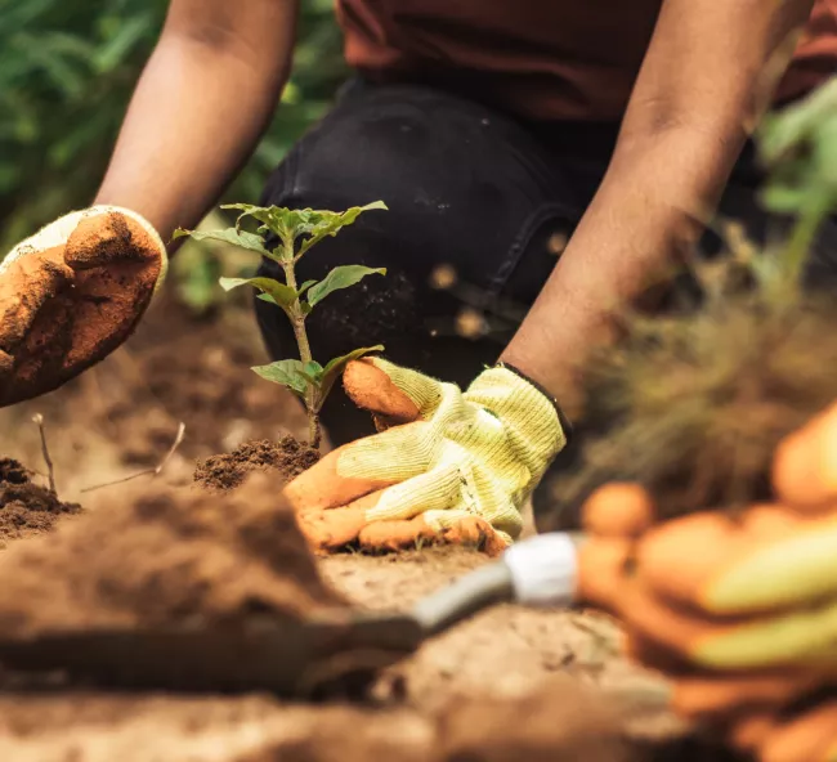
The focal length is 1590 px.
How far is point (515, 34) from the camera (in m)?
1.352
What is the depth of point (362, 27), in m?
1.471
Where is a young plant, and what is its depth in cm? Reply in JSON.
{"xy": [295, 294], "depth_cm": 110.8}
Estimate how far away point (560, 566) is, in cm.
83.1
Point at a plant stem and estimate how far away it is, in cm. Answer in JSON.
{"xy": [303, 352], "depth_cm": 113.0}
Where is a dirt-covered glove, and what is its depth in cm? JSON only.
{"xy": [430, 461], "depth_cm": 107.6}
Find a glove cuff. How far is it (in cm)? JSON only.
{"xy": [520, 416], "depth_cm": 109.5}
